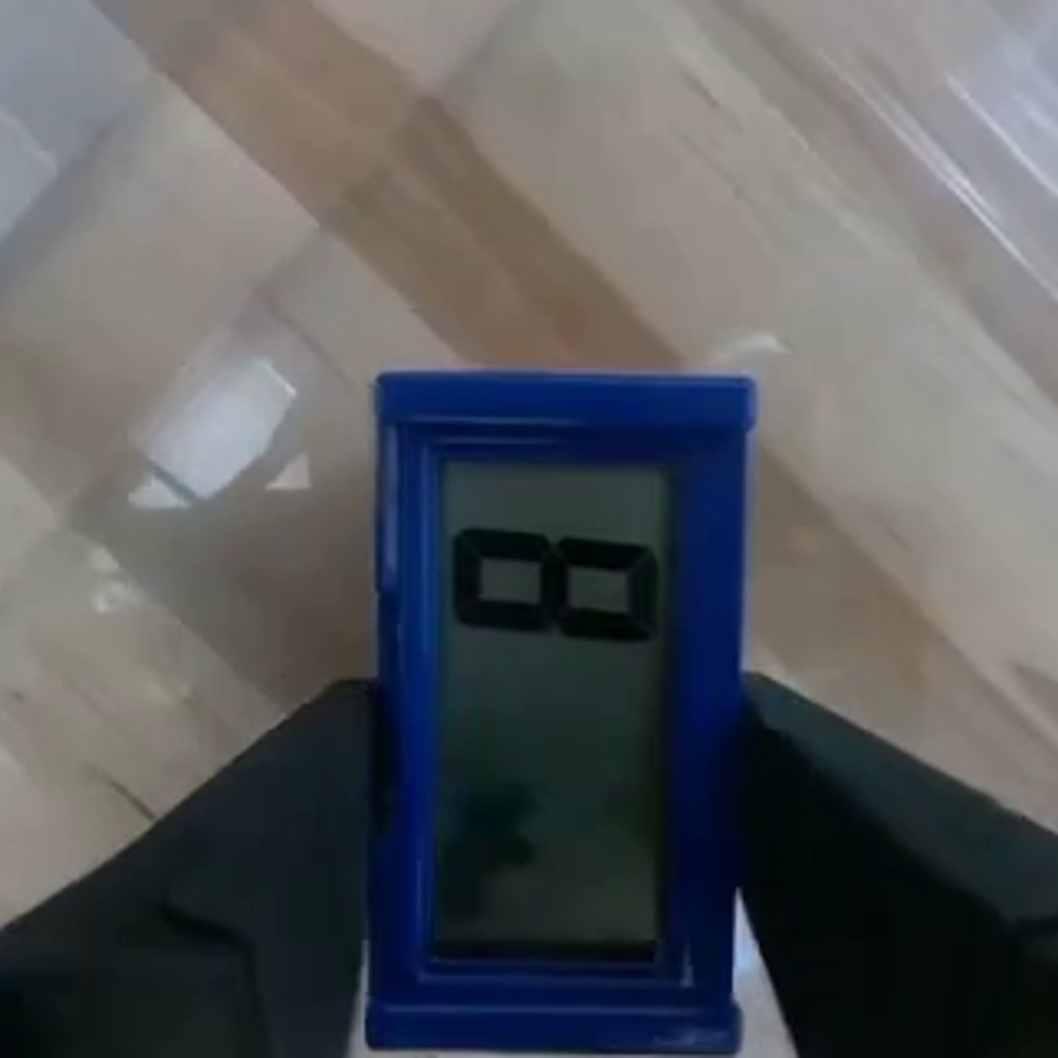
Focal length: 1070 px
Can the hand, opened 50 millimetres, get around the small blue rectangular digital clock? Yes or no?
Yes.
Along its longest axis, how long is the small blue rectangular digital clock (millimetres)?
60
